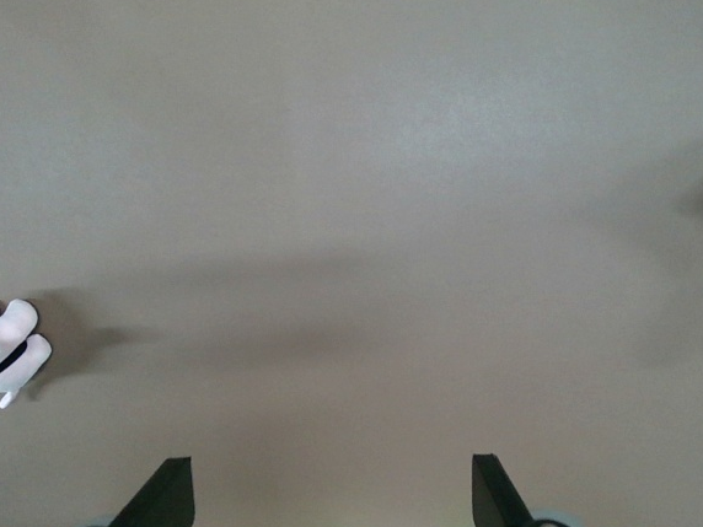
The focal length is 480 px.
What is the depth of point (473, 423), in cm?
65.3
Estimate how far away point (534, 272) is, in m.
0.604
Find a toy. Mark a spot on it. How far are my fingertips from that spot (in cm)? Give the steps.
Where the fingertips would meet: pixel (333, 463), depth ≈ 16.4 cm
Toy: pixel (5, 355), depth ≈ 58.8 cm
Forward = object depth − fingertip depth = 58.8 − 16.4 = 42.4 cm
Right of the fingertips ≈ -43.7 cm
Down from the fingertips ≈ 2.2 cm
Distance = √(forward² + right² + down²) = √(42.4² + (-43.7)² + 2.2²) = 60.9 cm
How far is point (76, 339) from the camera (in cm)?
64.7
